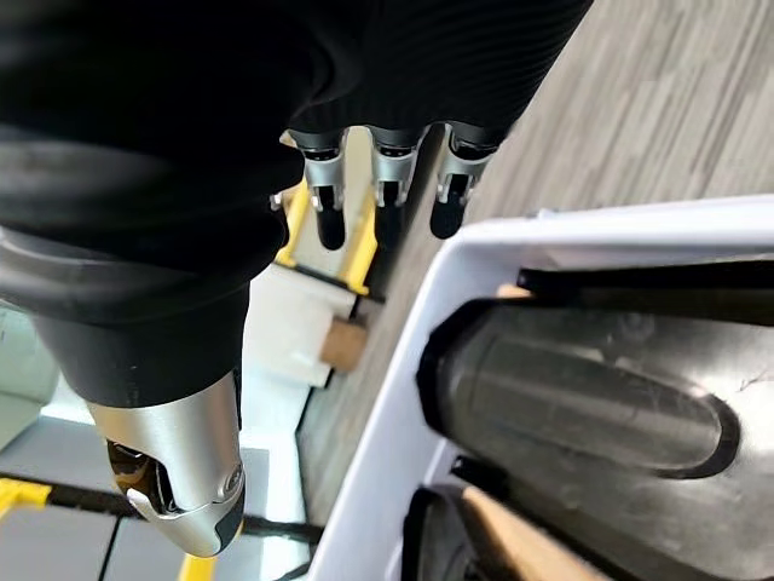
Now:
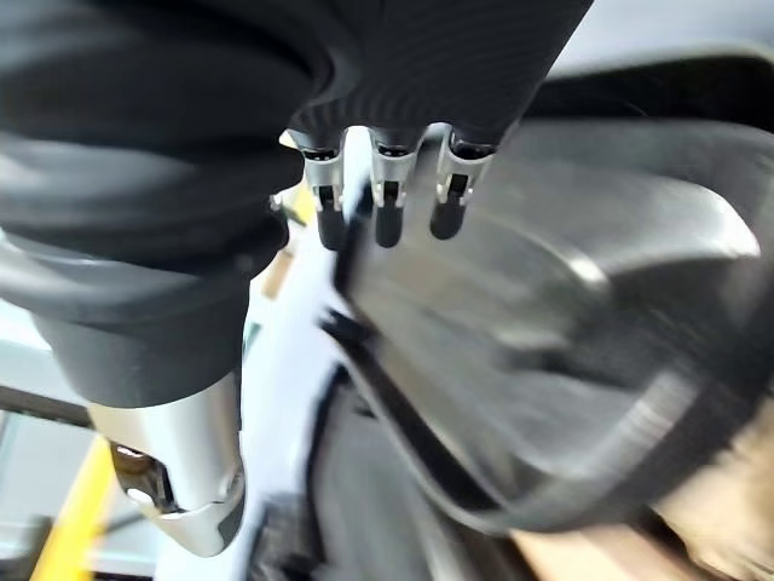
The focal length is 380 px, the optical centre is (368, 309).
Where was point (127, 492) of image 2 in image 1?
on the gripper
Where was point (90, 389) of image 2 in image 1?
on the gripper
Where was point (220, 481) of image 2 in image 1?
on the gripper
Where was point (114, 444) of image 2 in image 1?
on the gripper
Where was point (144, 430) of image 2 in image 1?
on the gripper
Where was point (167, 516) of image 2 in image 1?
on the gripper
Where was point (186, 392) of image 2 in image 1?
on the gripper
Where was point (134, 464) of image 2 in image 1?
on the gripper
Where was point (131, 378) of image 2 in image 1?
on the gripper
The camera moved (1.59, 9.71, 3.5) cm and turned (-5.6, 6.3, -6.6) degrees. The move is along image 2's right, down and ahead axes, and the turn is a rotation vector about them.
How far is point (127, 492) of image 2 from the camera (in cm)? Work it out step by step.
In image 1: it moves with the camera, so can't triangulate
Depth ≈ 8.0 cm
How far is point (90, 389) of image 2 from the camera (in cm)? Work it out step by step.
In image 1: it moves with the camera, so can't triangulate
Depth ≈ 6.3 cm
